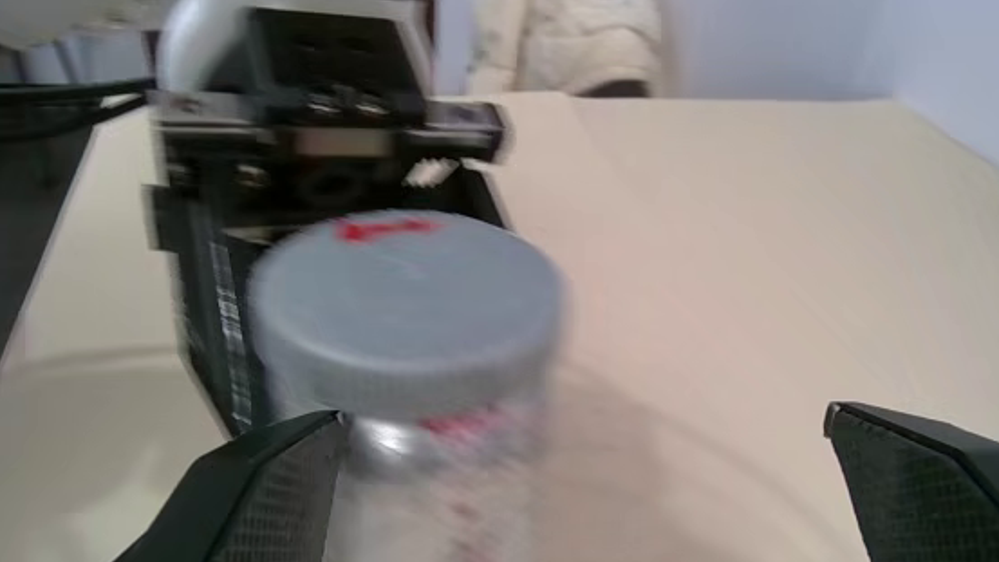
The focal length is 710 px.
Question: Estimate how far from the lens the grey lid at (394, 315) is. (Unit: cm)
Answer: 11.1

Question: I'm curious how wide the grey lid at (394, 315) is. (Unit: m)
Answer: 0.050

